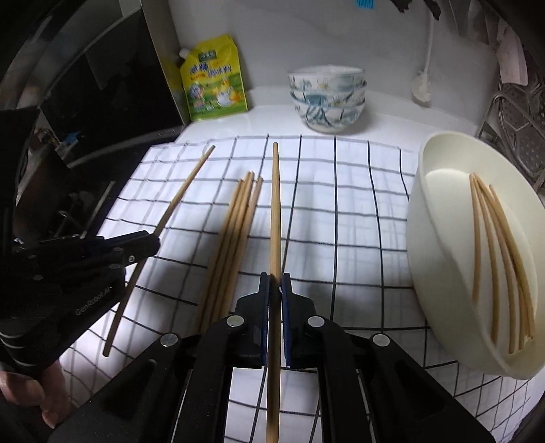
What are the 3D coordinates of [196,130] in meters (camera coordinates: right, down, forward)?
(-0.152, -0.200, 0.357)

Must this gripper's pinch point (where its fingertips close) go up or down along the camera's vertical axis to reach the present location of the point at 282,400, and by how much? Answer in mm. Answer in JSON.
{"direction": "down", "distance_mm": 96}

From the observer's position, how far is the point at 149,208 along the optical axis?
0.249 meters

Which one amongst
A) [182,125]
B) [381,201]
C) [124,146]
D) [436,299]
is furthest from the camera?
[124,146]

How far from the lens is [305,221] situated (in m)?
0.213

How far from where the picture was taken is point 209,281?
0.186 m

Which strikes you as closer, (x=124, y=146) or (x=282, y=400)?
(x=282, y=400)

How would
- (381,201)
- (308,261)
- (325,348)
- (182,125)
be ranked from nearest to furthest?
1. (325,348)
2. (308,261)
3. (381,201)
4. (182,125)

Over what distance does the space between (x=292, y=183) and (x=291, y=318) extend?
0.609 ft

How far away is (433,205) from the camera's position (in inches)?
4.39

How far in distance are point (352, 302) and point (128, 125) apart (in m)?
0.540

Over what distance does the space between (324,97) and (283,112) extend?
0.141 meters

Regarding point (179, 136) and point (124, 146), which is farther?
point (124, 146)

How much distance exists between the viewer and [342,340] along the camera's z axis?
6.6 cm

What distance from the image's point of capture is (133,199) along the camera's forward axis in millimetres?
261

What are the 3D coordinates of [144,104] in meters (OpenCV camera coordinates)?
(-0.263, -0.262, 0.310)

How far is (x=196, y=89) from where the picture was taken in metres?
0.326

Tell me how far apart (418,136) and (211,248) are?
0.390 meters

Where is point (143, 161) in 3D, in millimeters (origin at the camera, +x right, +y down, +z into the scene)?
(-227, -123, 300)

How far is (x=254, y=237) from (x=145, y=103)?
0.373 metres

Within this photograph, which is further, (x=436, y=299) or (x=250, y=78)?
(x=250, y=78)

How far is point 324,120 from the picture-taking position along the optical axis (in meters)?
0.261

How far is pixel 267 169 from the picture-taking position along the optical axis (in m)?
0.258

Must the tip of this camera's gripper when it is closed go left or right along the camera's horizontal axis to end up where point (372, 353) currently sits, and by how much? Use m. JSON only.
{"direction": "right", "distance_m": 0.034}

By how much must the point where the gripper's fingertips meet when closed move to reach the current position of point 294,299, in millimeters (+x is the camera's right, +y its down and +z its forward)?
(9, -5, -33)

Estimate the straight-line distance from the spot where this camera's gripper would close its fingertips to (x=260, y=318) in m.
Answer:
0.048
